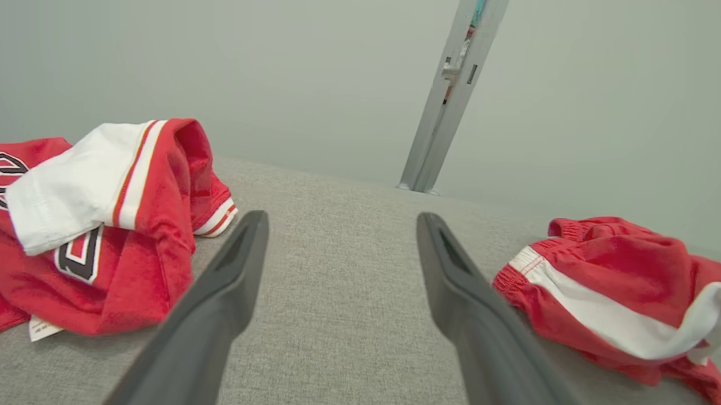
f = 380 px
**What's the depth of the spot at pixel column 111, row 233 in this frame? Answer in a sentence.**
The estimated depth of the spot at pixel column 111, row 233 from the camera is 205 mm.

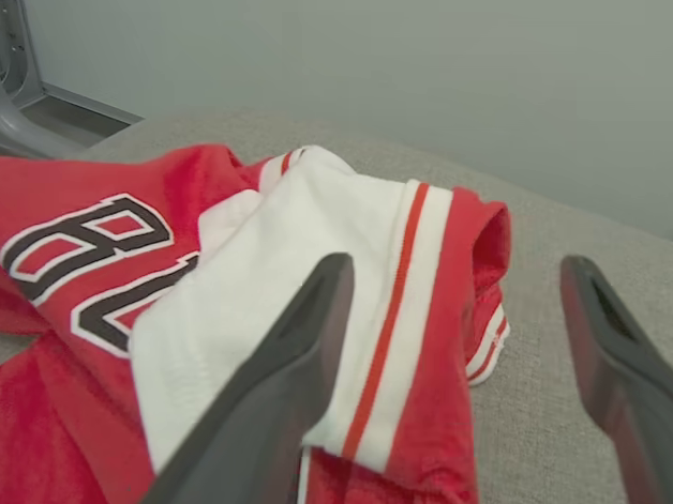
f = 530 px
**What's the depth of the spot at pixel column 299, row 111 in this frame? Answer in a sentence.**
The estimated depth of the spot at pixel column 299, row 111 from the camera is 726 mm.

